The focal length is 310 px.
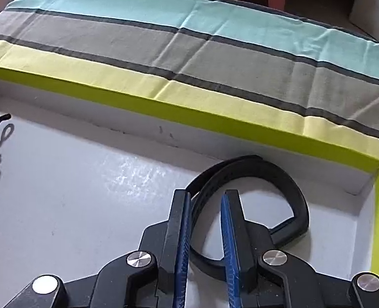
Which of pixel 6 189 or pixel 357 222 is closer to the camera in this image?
pixel 357 222

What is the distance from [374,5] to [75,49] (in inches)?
45.87

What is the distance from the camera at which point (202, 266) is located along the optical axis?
0.134 meters

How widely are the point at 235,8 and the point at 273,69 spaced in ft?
0.272

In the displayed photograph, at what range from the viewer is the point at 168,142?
0.172 m

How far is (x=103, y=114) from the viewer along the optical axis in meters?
0.176

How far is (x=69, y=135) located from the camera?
7.29 inches

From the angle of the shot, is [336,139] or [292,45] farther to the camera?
[292,45]

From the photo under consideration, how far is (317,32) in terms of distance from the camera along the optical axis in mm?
228

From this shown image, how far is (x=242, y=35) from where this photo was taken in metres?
0.231

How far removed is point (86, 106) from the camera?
17.8cm

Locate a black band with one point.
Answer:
(284, 187)

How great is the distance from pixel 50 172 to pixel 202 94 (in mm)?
110

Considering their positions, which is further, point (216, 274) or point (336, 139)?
point (336, 139)

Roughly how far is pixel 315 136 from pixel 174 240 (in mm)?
125

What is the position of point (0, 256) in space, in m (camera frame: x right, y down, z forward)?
(-0.107, 0.061, 0.142)

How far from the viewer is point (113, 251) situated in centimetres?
14.5

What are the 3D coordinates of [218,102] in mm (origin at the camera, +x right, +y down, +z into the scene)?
(18, -33, 196)
